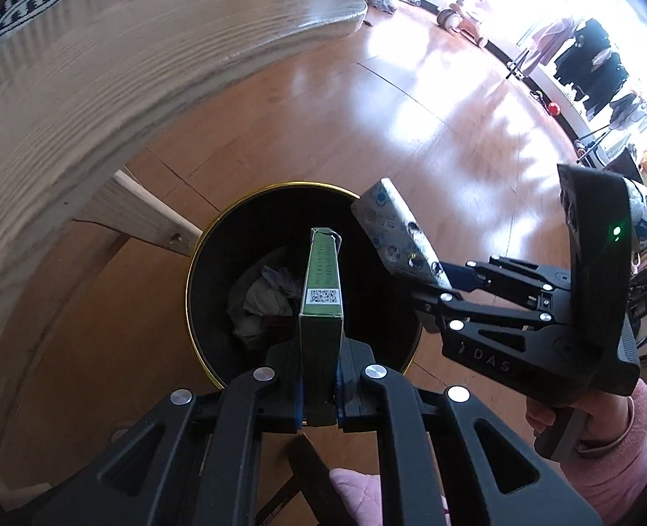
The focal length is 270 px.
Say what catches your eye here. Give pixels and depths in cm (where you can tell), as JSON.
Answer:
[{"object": "pink sleeve", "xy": [614, 465]}, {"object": "blister pack", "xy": [395, 235], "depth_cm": 16.6}, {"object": "round wooden table", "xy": [97, 70]}, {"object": "black gold-rimmed bin", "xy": [210, 356], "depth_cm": 22.0}]

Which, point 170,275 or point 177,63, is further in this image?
point 170,275

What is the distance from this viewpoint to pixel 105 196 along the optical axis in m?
0.130

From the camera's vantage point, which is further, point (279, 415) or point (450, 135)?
point (450, 135)

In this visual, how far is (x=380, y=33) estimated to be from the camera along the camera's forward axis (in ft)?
3.452

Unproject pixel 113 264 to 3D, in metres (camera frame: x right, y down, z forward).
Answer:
(-0.430, 0.005, 0.425)

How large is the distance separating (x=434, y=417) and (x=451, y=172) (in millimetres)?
866

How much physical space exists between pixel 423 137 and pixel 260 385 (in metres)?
0.912

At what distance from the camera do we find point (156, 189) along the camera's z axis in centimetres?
49.0

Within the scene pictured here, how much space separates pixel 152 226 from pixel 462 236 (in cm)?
73.1

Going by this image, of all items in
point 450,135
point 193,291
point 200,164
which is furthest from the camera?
point 450,135

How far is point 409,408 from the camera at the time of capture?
0.060 meters

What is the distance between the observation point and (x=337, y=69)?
79.1cm

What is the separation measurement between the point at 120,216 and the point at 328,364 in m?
0.186

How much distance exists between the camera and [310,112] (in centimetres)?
67.3

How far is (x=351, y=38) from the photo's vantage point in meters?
0.928

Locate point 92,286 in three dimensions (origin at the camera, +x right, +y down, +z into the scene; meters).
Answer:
(-0.476, 0.051, 0.397)

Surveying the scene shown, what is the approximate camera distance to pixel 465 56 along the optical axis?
1389mm
